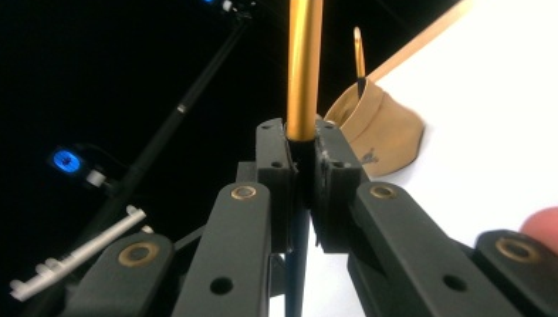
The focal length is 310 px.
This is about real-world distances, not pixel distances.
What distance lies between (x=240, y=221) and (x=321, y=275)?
0.286 meters

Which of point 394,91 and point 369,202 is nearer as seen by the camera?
point 369,202

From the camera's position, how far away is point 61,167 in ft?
3.322

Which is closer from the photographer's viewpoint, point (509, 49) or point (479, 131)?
point (479, 131)

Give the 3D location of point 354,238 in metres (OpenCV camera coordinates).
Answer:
(0.019, 0.020, 0.079)

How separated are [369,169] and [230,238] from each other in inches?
10.82

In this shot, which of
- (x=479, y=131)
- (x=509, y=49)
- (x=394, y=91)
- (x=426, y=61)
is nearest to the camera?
(x=479, y=131)

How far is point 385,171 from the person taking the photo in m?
0.307

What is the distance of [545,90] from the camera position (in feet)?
0.671

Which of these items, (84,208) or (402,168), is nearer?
(402,168)

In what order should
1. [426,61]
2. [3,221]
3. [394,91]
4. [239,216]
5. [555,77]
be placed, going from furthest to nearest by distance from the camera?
[3,221], [394,91], [426,61], [555,77], [239,216]

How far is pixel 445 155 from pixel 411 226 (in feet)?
0.739

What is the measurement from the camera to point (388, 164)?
0.971ft

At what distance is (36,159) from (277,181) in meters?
1.224

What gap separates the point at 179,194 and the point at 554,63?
1.090 m

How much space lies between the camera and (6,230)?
3.241 ft

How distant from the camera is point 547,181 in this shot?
0.561ft

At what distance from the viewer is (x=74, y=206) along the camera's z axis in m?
1.029

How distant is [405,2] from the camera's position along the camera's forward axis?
4.186 ft

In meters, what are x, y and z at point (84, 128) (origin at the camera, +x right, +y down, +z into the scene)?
(-0.668, -0.102, 1.042)

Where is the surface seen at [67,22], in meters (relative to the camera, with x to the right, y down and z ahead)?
(-0.729, -0.470, 1.037)

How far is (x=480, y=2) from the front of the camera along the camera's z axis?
1.252 ft

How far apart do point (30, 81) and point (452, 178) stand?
4.122ft
